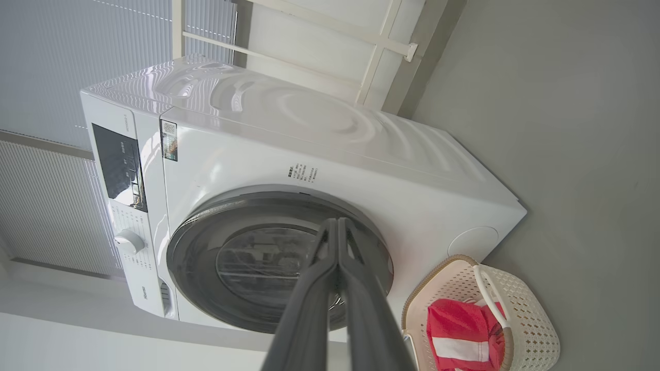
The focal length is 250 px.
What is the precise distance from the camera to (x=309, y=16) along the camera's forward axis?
1029 mm

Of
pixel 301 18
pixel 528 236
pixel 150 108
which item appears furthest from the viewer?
pixel 301 18

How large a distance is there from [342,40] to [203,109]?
912 millimetres

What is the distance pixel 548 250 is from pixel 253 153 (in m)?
0.565

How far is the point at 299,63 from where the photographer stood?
116.9 cm

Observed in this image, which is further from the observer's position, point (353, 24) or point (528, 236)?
point (353, 24)

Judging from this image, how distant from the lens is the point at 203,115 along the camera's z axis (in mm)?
408

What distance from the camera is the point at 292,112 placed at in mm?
518

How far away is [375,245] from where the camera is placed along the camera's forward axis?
453 mm

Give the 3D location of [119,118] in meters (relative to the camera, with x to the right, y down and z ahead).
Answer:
(-0.315, -0.099, 0.373)

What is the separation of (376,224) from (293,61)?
966 mm

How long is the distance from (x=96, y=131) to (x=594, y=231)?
0.817 meters

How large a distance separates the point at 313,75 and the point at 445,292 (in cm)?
103.7

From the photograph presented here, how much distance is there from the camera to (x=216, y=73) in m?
0.569

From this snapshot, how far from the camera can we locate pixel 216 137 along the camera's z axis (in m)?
0.396

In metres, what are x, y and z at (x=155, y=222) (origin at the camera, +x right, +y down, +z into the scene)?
(-0.328, 0.073, 0.478)

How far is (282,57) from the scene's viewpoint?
1.158 m

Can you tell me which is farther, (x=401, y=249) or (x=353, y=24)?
(x=353, y=24)

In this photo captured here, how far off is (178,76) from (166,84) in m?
0.061

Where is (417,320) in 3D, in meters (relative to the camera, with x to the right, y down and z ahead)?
(0.207, 0.315, 0.579)

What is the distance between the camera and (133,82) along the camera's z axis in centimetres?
42.0

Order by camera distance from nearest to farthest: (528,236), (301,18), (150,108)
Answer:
1. (150,108)
2. (528,236)
3. (301,18)
